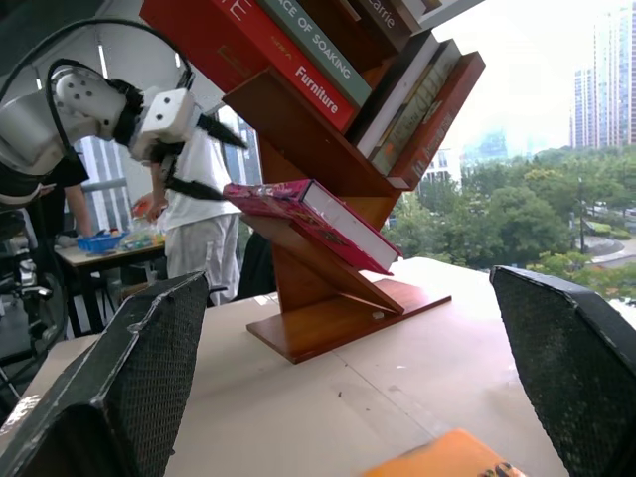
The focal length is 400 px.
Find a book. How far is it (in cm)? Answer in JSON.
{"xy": [319, 214], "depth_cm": 39.3}
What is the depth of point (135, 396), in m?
0.063
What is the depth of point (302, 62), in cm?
43.6
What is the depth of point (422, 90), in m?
0.530
